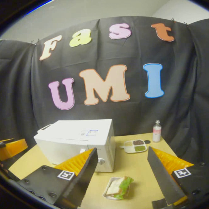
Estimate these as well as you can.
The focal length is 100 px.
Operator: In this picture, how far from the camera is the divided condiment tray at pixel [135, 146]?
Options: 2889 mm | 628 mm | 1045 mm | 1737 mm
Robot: 628 mm
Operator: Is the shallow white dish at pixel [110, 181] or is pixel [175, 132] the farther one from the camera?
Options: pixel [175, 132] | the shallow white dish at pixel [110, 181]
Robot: pixel [175, 132]
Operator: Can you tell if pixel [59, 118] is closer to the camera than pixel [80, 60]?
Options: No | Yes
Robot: No
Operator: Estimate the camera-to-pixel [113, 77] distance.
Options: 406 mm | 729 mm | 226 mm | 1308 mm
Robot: 729 mm
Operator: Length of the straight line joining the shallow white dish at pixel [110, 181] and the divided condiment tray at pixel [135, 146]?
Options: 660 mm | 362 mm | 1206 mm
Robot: 362 mm
